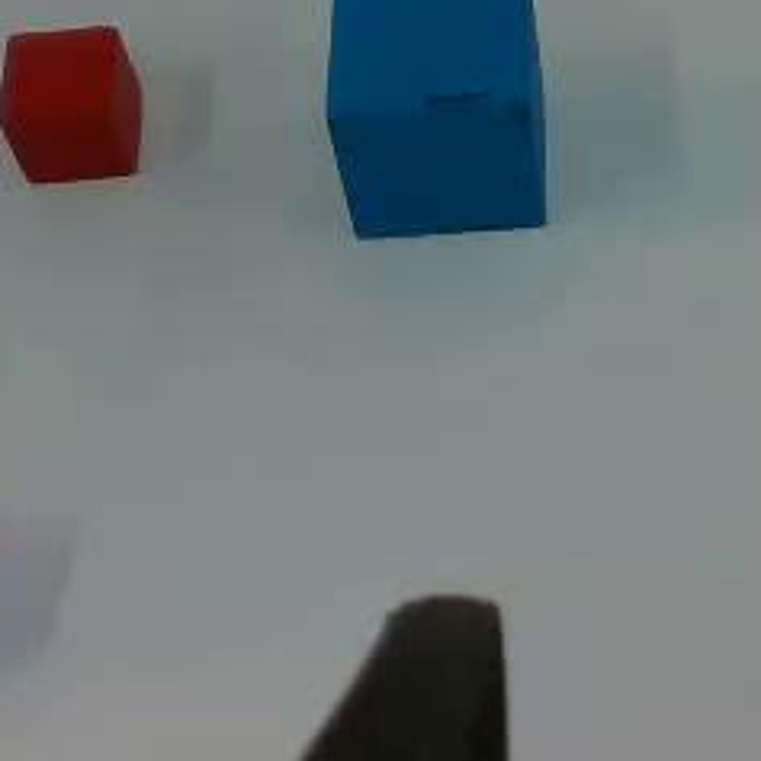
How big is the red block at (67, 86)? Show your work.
Real span ≈ 3.9 cm
Endpoints: (63, 30), (75, 177)
Span in the image = √((75 - 63)² + (177 - 30)²) = 147 px
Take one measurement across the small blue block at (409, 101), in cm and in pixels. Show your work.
Real span ≈ 5.1 cm
Endpoints: (327, 107), (542, 92)
Span in the image = √((542 - 327)² + (107 - 92)²) = 216 px
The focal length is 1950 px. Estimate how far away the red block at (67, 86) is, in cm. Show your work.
Distance = focal length · real span / span in the image = 1950 · 3.9 / 147 = 51.7 cm
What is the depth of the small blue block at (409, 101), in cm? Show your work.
Distance = focal length · real span / span in the image = 1950 · 5.1 / 216 = 46.0 cm
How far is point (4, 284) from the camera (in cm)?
50.0
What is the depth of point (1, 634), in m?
0.436
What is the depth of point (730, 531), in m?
0.440
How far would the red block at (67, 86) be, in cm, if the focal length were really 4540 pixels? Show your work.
Distance = focal length · real span / span in the image = 4540 · 3.9 / 147 = 120.4 cm
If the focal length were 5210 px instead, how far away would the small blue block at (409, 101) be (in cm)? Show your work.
Distance = focal length · real span / span in the image = 5210 · 5.1 / 216 = 123.0 cm
